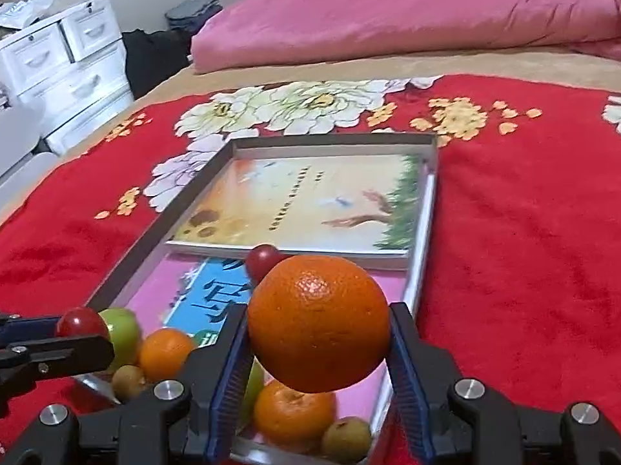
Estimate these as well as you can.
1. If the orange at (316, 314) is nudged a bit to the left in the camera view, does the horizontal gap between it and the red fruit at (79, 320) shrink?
Yes.
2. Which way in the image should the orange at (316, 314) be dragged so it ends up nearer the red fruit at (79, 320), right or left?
Left.
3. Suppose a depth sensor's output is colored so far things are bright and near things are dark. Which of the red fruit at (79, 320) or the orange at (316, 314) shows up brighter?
The red fruit.
